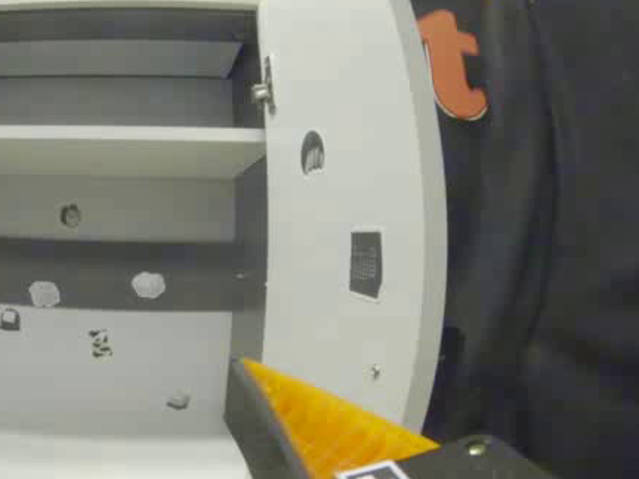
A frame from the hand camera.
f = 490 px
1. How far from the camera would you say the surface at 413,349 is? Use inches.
Close to 9.2in.
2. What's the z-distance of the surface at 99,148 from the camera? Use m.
Close to 0.457m.
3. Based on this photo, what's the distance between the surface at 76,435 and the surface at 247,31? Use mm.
roughly 679mm
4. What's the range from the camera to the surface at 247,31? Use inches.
Maybe 19.8in.
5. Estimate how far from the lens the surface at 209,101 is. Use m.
It's roughly 0.696m from the lens.
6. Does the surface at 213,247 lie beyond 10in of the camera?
yes
